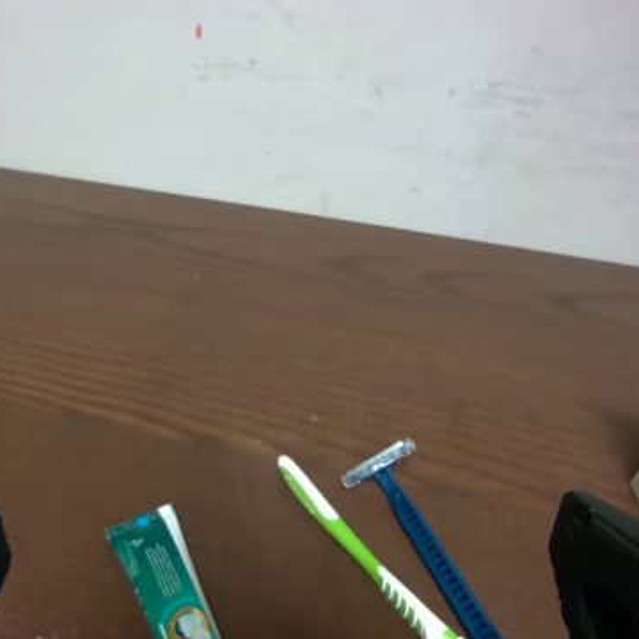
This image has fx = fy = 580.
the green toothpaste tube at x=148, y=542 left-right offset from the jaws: 2.1 in left
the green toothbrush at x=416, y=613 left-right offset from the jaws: 2.6 in right
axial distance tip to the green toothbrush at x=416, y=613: 3.7 in
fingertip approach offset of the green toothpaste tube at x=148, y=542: 4.8 in
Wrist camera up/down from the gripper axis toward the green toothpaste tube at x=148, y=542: down
